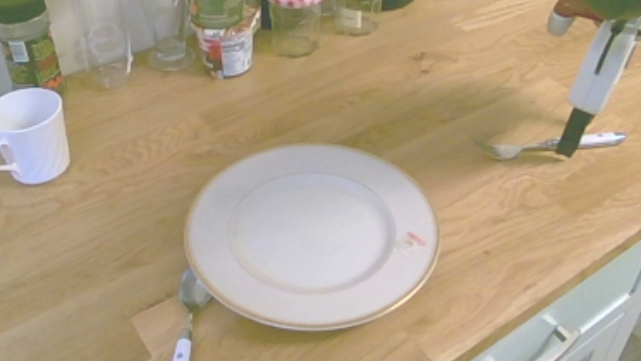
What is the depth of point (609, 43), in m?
0.639
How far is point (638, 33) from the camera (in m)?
0.692
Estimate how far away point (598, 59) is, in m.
0.649
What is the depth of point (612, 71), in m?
0.654
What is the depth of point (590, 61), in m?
0.662
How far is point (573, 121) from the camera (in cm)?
74.7
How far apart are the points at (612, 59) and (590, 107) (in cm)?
5.5
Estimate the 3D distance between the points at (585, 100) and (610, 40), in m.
0.069
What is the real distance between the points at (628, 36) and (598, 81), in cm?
5.3
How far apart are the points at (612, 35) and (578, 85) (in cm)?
6.0
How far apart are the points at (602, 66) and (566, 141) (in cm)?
14.0
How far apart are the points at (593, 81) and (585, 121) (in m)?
0.083
